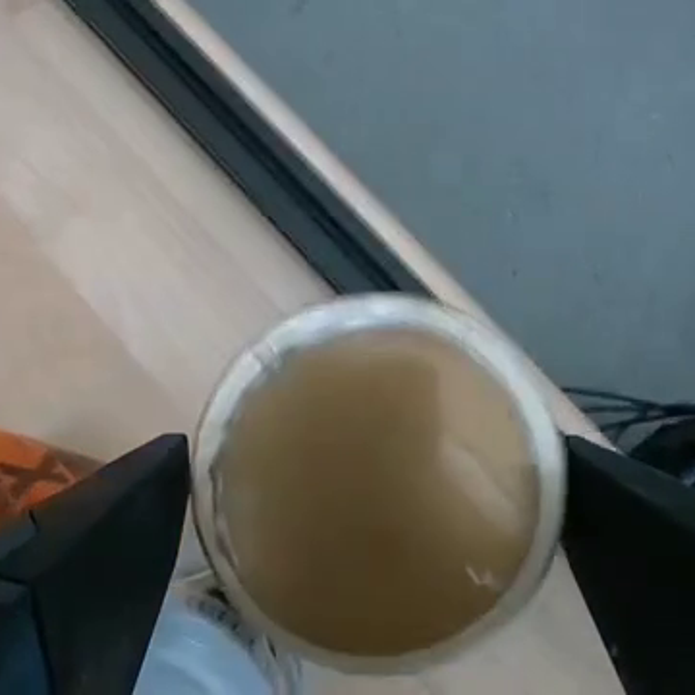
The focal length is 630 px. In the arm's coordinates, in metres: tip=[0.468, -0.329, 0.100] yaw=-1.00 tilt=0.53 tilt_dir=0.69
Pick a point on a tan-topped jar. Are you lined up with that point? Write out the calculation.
Tan-topped jar: pixel (377, 491)
Where the gripper would land: (370, 457)
Offset right in the image ≈ 0.000 m
Offset up in the image ≈ -0.005 m
Image right, in the arm's axes = (cos(yaw), sin(yaw)) = (cos(-1.00), sin(-1.00)) = (0.540, -0.841)
Image up, in the arm's axes = (-sin(yaw), cos(yaw)) = (0.841, 0.540)
Move = offset right * image right + offset up * image up = 0.000 * (0.540, -0.841) + (-0.005) * (0.841, 0.540) = (-0.004, -0.003) m
Target = tip + move = (0.468, -0.329) + (-0.004, -0.003) = (0.464, -0.332) m
Length of the move = sqrt((-0.004)^2 + (-0.003)^2) = 0.005 m
Lined up (within 0.02 m)? 0.005 < 0.02, so yes
